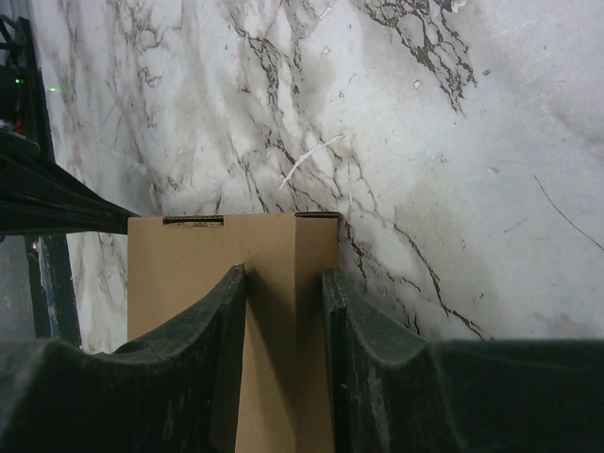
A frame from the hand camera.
- lens-to-point (258, 49) distance (centimetres): 19.0
- lens-to-point (243, 28) distance (centimetres): 19.7
- lens-to-point (166, 36) distance (centimetres): 24.8
- lens-to-point (109, 174) distance (centimetres): 30.5
